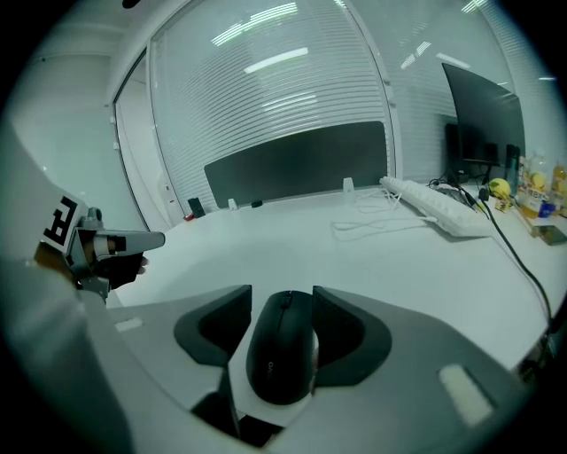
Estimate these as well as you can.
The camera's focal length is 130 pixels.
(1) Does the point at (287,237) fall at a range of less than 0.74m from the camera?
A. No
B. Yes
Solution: B.
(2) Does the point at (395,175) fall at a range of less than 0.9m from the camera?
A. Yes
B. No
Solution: A.
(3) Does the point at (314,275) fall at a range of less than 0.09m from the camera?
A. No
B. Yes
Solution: A.
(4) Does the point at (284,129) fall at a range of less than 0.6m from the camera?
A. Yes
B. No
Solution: A.
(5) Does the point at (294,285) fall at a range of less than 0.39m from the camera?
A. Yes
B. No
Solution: A.
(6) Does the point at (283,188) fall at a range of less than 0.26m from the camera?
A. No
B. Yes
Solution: A.
